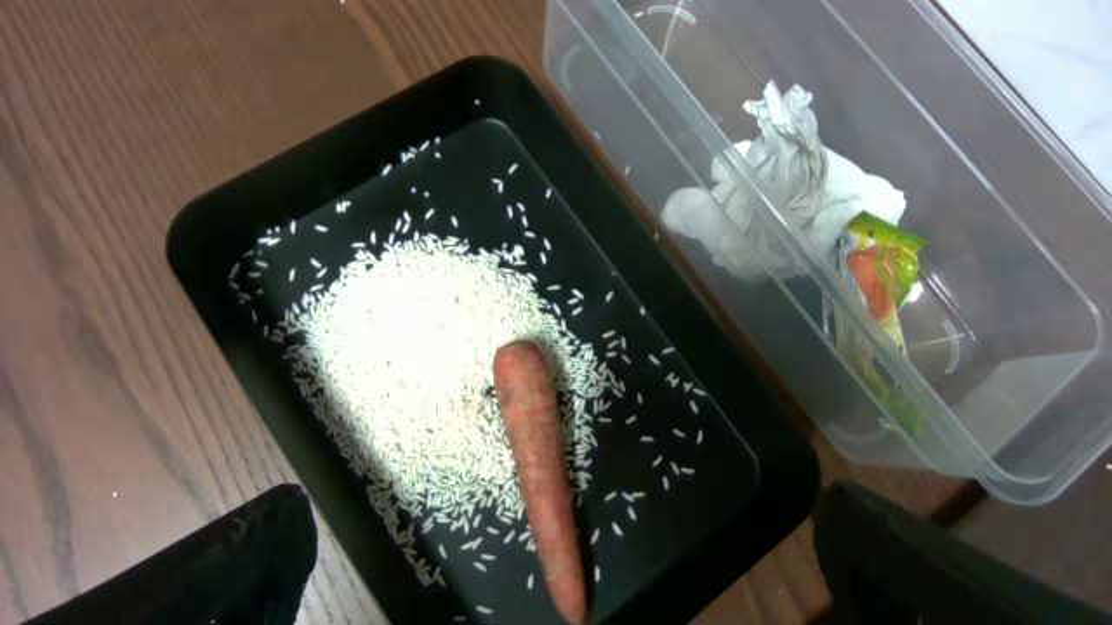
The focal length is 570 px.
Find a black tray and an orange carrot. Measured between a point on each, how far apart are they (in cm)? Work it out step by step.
Black tray: at (207, 226), depth: about 26.0 cm
Orange carrot: at (534, 460), depth: about 25.2 cm
Difference in the image plane: about 18.5 cm
Depth difference = 26.0 - 25.2 = 0.8 cm
Straight-line distance = sqrt(difference in the image plane^2 + depth difference^2) = sqrt(18.5^2 + 0.8^2) = 18.5 cm
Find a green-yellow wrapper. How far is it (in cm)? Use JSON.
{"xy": [878, 276], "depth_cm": 30.1}
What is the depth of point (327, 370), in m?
0.273
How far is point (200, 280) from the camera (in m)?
0.257
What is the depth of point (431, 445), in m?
0.270
